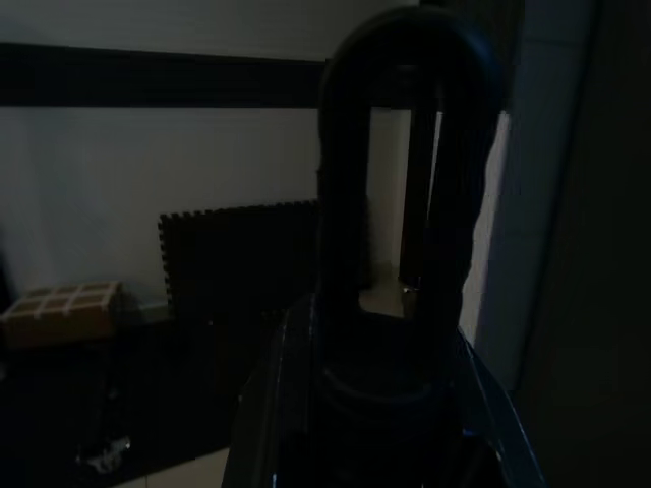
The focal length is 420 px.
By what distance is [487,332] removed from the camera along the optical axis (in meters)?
0.75

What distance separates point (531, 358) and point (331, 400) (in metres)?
0.83

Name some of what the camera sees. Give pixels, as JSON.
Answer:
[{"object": "dustpan handle", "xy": [397, 151]}]

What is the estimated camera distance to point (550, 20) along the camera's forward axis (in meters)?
0.59

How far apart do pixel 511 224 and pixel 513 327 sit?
0.690ft

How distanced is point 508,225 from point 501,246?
3.7cm

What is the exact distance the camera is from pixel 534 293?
749 millimetres

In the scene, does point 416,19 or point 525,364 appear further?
point 525,364

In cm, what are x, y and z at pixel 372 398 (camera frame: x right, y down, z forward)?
(0.7, 2.5, 6.4)

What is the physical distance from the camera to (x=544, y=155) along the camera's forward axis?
0.66 m

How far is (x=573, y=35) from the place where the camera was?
0.61m

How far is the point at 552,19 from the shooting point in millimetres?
592

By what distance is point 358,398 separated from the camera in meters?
0.06

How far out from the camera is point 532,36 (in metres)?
0.59

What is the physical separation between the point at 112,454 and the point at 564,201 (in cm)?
139.7

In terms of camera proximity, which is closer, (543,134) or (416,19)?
(416,19)

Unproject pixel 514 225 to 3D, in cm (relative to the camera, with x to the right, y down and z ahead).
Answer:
(30.8, -2.4, 69.0)
